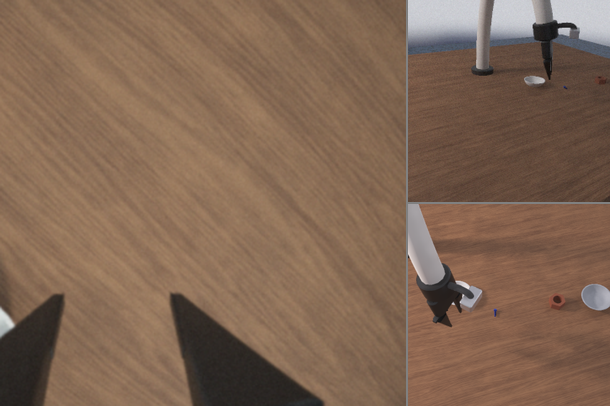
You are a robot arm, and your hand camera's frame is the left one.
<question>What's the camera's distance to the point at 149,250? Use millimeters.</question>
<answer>Depth: 204 millimeters.</answer>
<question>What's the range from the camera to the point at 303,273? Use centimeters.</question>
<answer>22.1 centimeters, roughly.</answer>
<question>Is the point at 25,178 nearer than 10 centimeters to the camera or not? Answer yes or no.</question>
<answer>No.</answer>
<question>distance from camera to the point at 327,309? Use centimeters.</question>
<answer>It's about 22.8 centimeters away.</answer>
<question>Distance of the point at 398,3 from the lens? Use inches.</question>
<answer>The depth is 8.4 inches.</answer>
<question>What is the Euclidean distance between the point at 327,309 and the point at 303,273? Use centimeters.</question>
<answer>Estimated: 3.3 centimeters.</answer>
